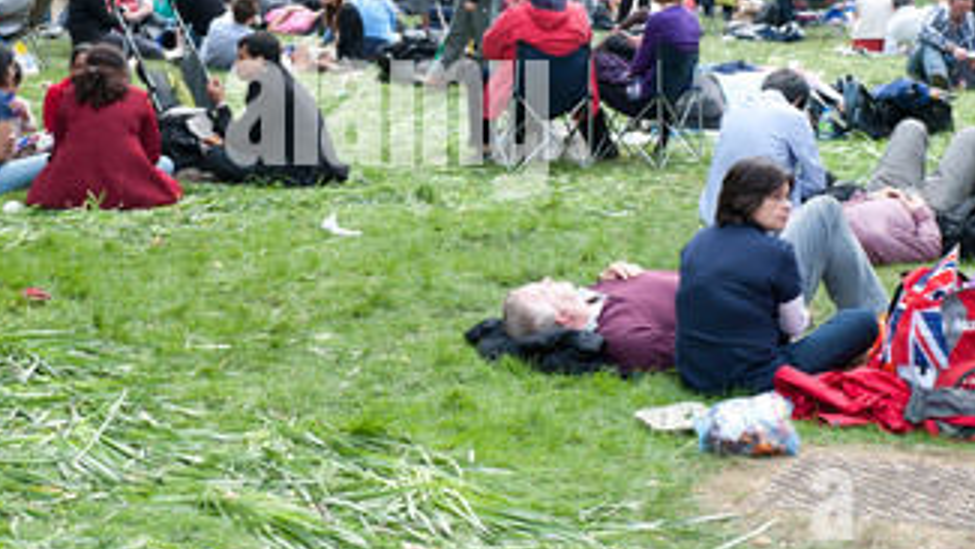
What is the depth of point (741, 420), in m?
6.684
